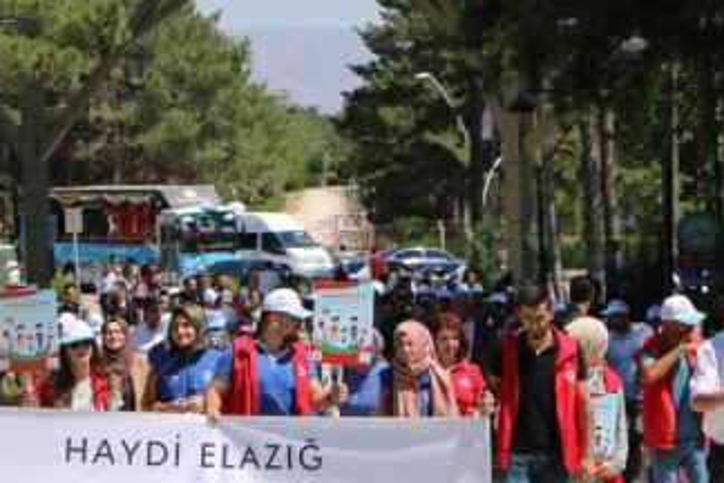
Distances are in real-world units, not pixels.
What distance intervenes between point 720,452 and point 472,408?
298 cm

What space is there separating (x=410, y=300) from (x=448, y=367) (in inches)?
415

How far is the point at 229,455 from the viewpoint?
13.3 m

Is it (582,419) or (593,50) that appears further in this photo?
(593,50)

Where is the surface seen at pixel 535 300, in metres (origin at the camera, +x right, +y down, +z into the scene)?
(0.87, 0.30, 12.86)

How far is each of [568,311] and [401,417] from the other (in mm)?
2333

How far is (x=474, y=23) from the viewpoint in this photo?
1500 inches

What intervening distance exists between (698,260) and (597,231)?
6.15 meters

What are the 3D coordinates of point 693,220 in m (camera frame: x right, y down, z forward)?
(4.72, -0.30, 36.44)

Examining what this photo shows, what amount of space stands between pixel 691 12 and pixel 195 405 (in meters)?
12.7

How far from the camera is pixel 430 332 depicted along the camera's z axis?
15.6 m

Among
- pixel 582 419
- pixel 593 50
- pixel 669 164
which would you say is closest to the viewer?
pixel 582 419

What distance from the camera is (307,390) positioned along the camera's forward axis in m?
13.5

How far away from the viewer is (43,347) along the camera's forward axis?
20.9 metres

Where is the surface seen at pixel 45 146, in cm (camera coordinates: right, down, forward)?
(-838, -252, 6751)

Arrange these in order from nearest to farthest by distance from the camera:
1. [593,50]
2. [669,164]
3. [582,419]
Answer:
[582,419] → [593,50] → [669,164]

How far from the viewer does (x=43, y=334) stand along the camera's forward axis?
20950 mm

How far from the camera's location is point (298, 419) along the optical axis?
43.4ft

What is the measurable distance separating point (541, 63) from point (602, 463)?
48.4 feet

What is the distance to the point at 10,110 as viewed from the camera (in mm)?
66326

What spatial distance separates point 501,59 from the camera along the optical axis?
32914 millimetres
